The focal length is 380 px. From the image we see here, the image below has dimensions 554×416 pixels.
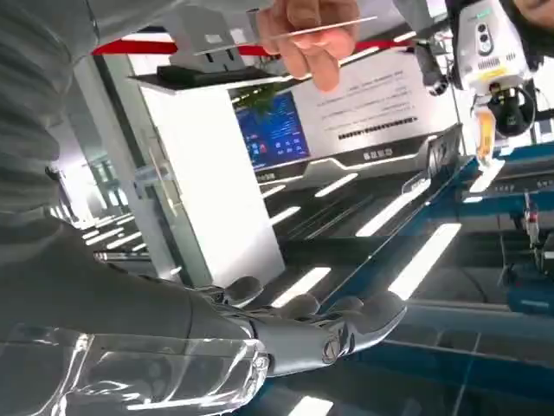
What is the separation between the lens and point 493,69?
1.371 m

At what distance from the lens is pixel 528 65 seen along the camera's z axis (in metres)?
1.329

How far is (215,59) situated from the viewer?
4.106 ft

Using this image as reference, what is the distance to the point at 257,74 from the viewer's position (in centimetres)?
135.0

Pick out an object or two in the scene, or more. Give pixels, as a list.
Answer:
- card (287, 34)
